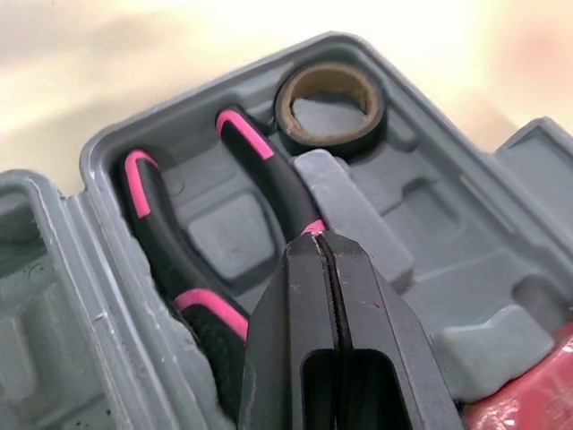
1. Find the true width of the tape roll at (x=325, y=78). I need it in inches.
1.6 inches.
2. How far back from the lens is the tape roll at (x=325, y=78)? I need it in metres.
0.139 metres.
